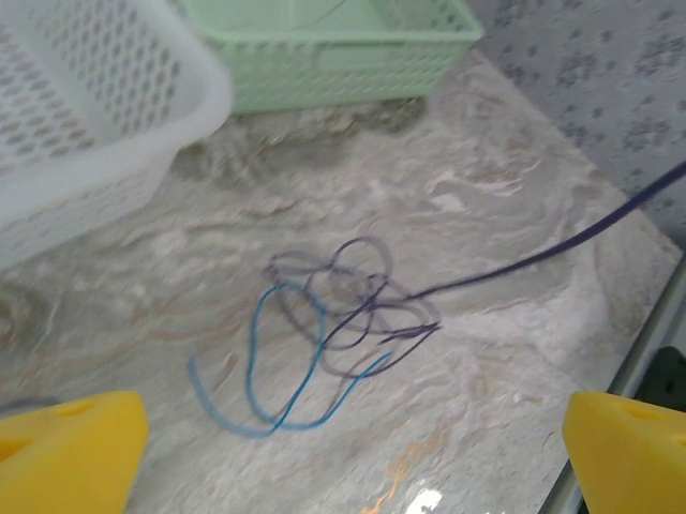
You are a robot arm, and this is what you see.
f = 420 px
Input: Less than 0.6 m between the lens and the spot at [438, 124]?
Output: yes
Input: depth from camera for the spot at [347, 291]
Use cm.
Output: 30.0 cm
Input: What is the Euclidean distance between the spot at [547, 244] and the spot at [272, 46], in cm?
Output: 29.5 cm
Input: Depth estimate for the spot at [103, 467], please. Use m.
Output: 0.080 m
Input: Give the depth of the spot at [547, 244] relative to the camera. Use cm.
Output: 39.6 cm
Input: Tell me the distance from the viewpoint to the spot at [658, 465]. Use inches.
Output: 2.6 in
